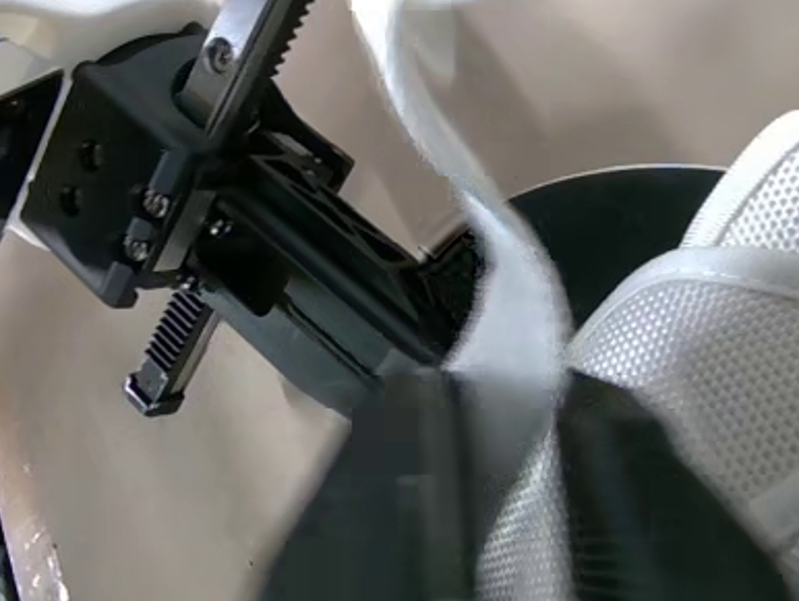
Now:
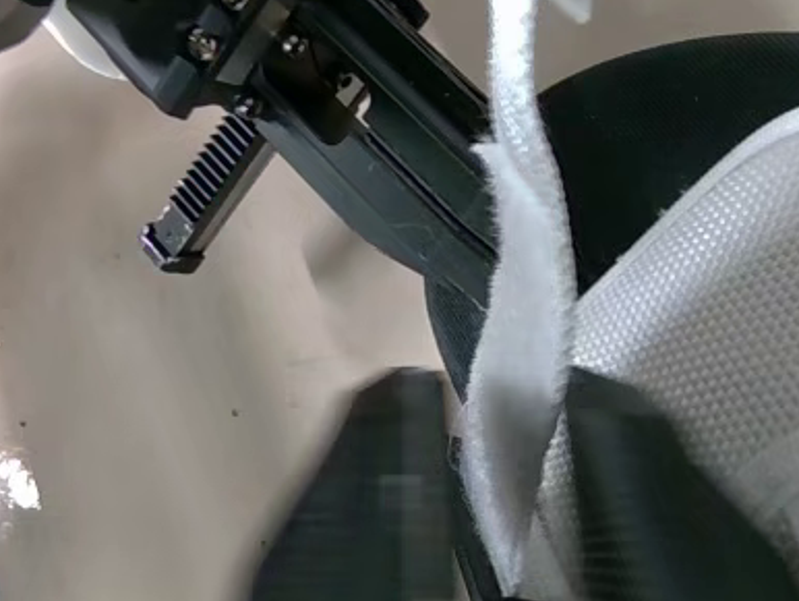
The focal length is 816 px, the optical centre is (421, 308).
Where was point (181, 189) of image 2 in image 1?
[153, 344]
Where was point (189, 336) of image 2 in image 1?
[189, 458]
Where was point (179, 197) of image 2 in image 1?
[152, 351]
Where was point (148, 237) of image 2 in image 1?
[130, 386]
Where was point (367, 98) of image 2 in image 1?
[286, 272]
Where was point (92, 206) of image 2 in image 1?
[97, 338]
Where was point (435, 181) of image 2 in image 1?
[351, 341]
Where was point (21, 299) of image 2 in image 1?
[45, 428]
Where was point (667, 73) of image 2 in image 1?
[556, 211]
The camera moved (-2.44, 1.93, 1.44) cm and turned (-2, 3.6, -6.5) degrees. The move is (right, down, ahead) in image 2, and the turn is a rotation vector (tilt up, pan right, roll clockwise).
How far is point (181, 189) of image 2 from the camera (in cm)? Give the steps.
Match in image 1: (153, 344)
Lens distortion: small
Corrected for the turn = (153, 344) rotated by (2, -3.6, 6.5) degrees = (94, 282)
Disparity in y = 282 - 189 = 93 px
Pixels from centre = 282 - 308 = -26 px
Depth = (focal length * move down - pixels from centre * move ahead) / disparity = (816 * 1.93 - (-26) * 1.44) / 93 = (1574.88 - (-37.44)) / 93 = 1612.32 / 93 = 17.3 cm
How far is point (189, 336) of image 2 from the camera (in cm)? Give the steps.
Match in image 1: (189, 458)
Lens distortion: small
Corrected for the turn = (189, 458) rotated by (2, -3.6, 6.5) degrees = (120, 401)
Disparity in x = 120 - 189 = -69 px
Pixels from centre = 120 - 421 = -301 px
Depth = (focal length * move right - pixels from centre * move ahead) / disparity = (816 * (-2.44) - (-301) * 1.44) / (-69) = (-1991.04 - (-433.44)) / (-69) = -1557.6 / (-69) = 22.6 cm
